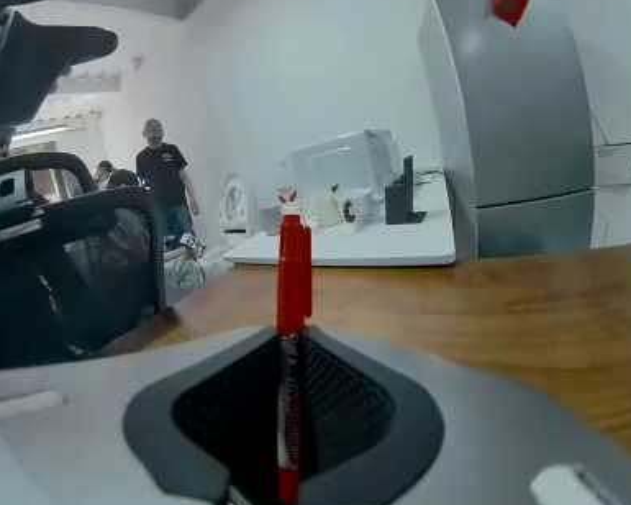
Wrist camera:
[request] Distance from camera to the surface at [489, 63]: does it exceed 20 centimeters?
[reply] yes
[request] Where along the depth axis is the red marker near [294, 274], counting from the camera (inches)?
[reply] It's about 4.4 inches away.
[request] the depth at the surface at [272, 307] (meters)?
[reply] That's 0.425 meters.
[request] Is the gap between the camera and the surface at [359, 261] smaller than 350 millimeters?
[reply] no
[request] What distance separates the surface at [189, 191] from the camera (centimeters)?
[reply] Its depth is about 208.0 centimeters.
